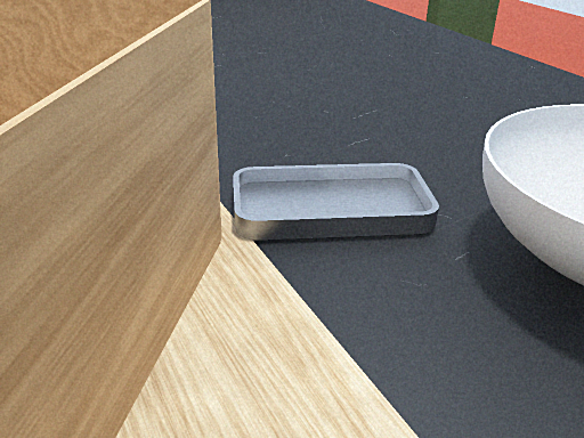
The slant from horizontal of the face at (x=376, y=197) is 0°.
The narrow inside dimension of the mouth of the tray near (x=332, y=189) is 5.2cm.
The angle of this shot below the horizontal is 31°.
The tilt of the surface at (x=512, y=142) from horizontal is 73°.
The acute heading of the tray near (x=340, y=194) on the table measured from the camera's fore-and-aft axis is 83°.
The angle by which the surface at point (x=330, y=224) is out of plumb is 2°.
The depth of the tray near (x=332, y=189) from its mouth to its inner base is 0.8cm.
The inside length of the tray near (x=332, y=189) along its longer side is 9.7cm.
